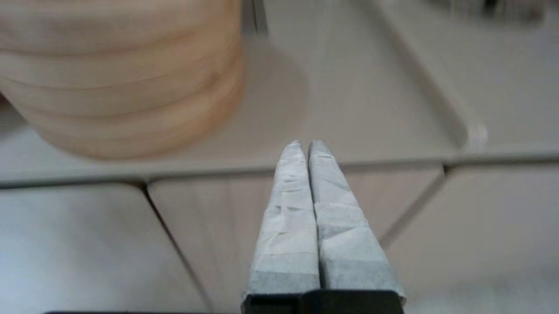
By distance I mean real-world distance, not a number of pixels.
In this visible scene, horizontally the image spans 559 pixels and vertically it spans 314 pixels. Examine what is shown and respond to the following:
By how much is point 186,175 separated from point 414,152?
0.29 meters

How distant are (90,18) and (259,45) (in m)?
0.32

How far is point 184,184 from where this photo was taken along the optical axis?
0.34 meters

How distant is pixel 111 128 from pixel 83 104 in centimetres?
3.2

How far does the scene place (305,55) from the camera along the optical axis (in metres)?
0.48

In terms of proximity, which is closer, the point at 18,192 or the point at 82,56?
the point at 82,56

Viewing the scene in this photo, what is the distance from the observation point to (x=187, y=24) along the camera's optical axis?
245mm

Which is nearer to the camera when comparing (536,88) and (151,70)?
(151,70)

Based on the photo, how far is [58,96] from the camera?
247 millimetres

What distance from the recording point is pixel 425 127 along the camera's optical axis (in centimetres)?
39.4

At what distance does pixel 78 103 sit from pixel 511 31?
2.539 ft

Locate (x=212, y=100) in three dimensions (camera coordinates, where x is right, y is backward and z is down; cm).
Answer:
(-7.8, -32.3, -6.7)

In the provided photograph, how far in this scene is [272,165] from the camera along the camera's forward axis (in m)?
0.34

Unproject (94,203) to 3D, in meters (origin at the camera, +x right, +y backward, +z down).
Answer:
(-0.231, -0.347, 0.056)

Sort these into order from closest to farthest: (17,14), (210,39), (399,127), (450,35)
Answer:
(17,14) → (210,39) → (399,127) → (450,35)

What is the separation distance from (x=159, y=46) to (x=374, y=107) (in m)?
0.29

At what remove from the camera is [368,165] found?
0.36 metres

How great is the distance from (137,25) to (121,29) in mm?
12

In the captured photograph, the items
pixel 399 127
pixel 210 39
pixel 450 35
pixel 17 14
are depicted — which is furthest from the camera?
pixel 450 35

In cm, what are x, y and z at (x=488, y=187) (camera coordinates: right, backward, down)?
(32.4, -44.1, 4.6)

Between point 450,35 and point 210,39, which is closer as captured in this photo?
point 210,39

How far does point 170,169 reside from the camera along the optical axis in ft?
1.05

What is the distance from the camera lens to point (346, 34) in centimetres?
52.4
